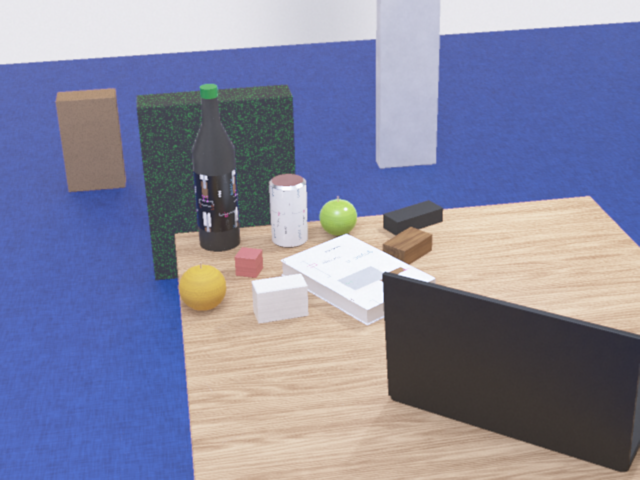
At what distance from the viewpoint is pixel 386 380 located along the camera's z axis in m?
1.486

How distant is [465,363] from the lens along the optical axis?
1.333 metres

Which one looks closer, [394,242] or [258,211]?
[394,242]

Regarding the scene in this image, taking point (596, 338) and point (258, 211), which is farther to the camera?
point (258, 211)

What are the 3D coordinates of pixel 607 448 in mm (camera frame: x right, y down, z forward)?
(361, 262, 1283)

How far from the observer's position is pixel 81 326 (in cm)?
336.6

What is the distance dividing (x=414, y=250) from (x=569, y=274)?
0.269 meters

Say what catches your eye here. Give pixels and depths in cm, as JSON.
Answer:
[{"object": "laptop", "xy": [514, 370], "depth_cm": 129.6}]

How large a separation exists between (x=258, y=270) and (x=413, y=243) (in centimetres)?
27.7

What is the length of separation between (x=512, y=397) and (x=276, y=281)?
0.471 meters

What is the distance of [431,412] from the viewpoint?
1.411m

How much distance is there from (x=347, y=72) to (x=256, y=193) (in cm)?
237.5

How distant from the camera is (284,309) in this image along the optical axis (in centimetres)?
163.5

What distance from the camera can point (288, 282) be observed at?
163.6 cm

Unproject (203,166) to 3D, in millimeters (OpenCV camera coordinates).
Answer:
(-204, -129, 1790)

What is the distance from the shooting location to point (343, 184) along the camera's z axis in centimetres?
435.5

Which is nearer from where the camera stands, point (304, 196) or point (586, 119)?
point (304, 196)

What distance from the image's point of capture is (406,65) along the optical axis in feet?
14.125
